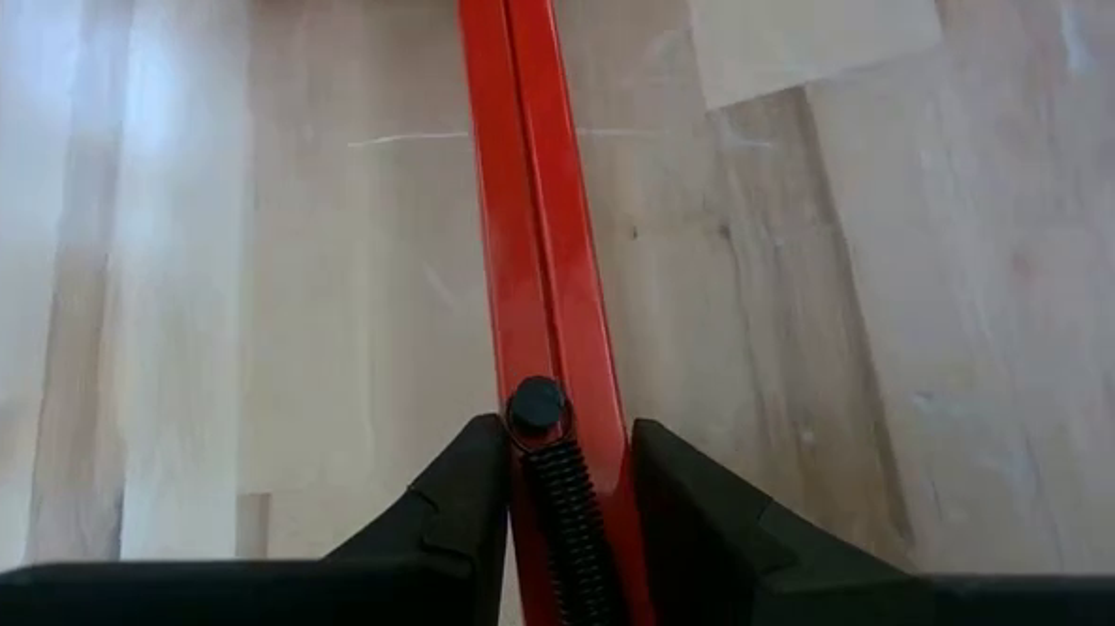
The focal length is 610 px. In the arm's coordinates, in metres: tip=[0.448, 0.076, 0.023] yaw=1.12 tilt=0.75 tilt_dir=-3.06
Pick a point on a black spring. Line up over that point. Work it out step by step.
Black spring: at (570, 547)
Where the gripper would land: (574, 451)
Error right in the picture ~ 0.005 m
Error up in the picture ~ -0.015 m
Picture right, in the arm's axes = (cos(yaw), sin(yaw)) = (cos(1.12), sin(1.12)) = (0.436, 0.900)
Picture up, in the arm's axes = (-sin(yaw), cos(yaw)) = (-0.900, 0.436)
Move = error right * picture right + error up * picture up = 0.005 * (0.436, 0.900) + (-0.015) * (-0.900, 0.436) = (0.016, -0.002) m
Goal = tip + move = (0.448, 0.076) + (0.016, -0.002) = (0.464, 0.074) m
Length of the move = sqrt(0.016**2 + (-0.002)**2) = 0.016 m
Lined up already (within 0.02 m)? 0.016 < 0.02, so yes
